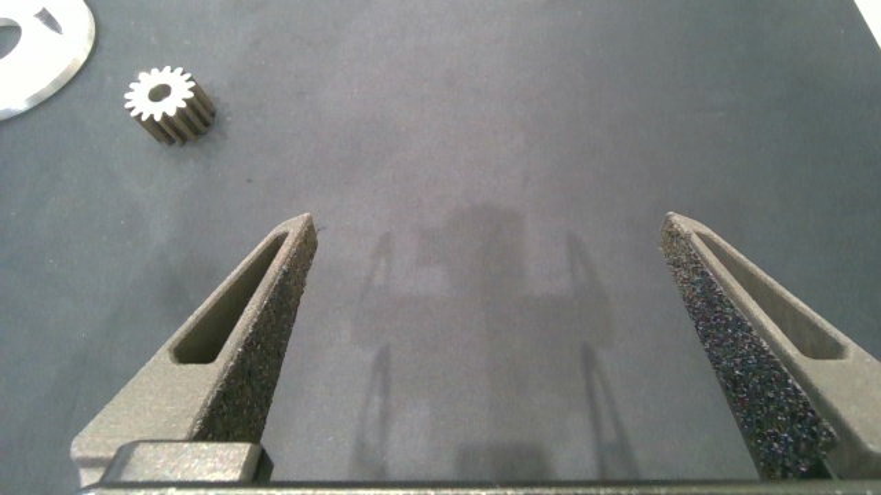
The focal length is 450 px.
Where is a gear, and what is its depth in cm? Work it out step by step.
Position in the image: (170, 105)
Edge pixels: (147, 129), (193, 80)
Size in the image = √((193 − 147)² + (129 − 80)²) = 67 px
True size ≈ 4.1 cm
Distance = focal length × true size ÷ size in the image = 450 × 4.1 ÷ 67 = 27.5 cm
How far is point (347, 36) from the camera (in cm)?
31.7
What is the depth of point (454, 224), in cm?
25.5
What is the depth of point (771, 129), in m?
0.27
